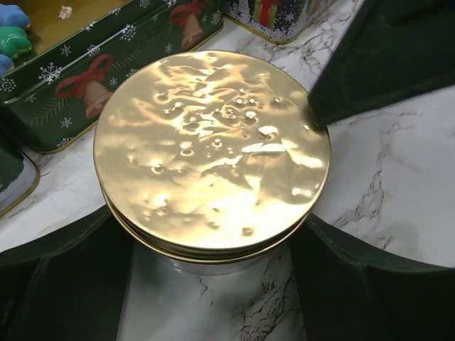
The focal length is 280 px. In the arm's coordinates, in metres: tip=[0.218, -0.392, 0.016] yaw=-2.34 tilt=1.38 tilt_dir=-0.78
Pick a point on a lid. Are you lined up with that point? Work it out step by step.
Lid: at (214, 145)
Spot straight below the gripper: (217, 208)
Offset right in the picture ~ -0.001 m
Offset up in the picture ~ -0.003 m
Picture right, in the arm's axes = (cos(yaw), sin(yaw)) = (cos(-2.34), sin(-2.34)) = (-0.696, -0.718)
Picture up, in the arm's axes = (-sin(yaw), cos(yaw)) = (0.718, -0.696)
Move = offset right * picture right + offset up * picture up = -0.001 * (-0.696, -0.718) + (-0.003) * (0.718, -0.696) = (-0.001, 0.003) m
New position = tip + move = (0.218, -0.392) + (-0.001, 0.003) = (0.217, -0.389) m
Length of the move = sqrt((-0.001)**2 + 0.003**2) = 0.003 m
Lined up (within 0.02 m)? 0.003 < 0.02, so yes
